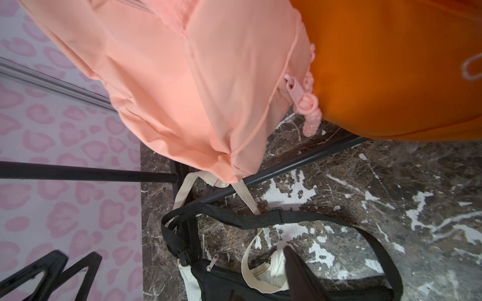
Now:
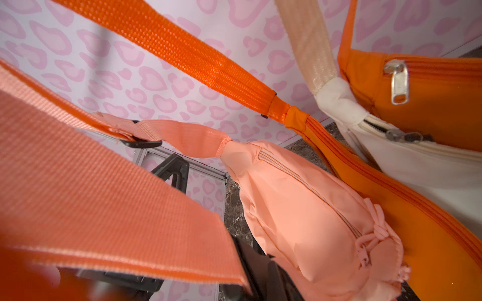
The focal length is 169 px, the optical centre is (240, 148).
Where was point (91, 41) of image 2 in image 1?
out of view
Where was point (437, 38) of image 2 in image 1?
out of view
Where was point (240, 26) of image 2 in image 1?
out of view
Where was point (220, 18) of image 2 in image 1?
out of view
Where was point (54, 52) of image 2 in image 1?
out of view
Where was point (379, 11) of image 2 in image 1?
out of view
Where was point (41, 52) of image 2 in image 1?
out of view
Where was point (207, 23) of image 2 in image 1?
out of view
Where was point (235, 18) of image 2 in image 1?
out of view
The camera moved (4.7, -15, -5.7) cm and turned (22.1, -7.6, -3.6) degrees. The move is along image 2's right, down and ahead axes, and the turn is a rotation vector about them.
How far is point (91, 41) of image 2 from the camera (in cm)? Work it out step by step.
Same point in image 1: out of view, so can't triangulate
Estimated depth ~ 43.2 cm
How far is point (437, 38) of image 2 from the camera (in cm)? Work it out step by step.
Same point in image 1: out of view, so can't triangulate
Estimated depth ~ 28.8 cm
